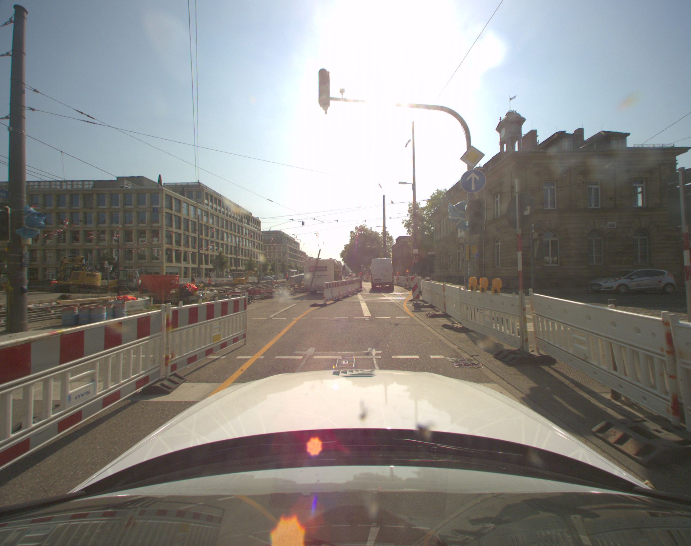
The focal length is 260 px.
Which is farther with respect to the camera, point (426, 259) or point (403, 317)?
point (426, 259)

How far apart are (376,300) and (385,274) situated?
8235 millimetres

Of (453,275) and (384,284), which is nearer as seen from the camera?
(384,284)

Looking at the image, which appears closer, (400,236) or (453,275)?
(453,275)

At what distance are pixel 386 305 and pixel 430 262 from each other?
195 feet

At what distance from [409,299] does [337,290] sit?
390 cm

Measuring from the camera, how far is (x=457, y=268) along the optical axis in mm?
30722

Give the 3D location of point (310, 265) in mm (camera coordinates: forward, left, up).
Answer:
(17396, 2673, 409)

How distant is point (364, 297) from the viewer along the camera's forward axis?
15.5m

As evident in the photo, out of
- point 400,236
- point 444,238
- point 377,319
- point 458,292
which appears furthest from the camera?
point 400,236

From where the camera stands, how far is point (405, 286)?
21894 millimetres

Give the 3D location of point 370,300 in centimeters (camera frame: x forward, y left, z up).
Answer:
(1382, -109, -153)

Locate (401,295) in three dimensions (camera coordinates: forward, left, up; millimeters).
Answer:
(16346, -3235, -1488)

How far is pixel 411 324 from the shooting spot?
7.33 meters

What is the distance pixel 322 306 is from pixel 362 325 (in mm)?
4593

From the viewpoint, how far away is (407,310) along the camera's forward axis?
33.4 feet

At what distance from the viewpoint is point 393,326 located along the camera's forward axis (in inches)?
287

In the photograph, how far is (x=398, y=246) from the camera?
71757 millimetres

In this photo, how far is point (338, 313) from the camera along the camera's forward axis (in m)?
9.71

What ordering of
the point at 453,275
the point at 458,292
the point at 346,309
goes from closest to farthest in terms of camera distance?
the point at 458,292 → the point at 346,309 → the point at 453,275

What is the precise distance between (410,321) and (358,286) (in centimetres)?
1256

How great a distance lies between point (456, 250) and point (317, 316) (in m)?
26.1

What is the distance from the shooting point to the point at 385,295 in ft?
54.4
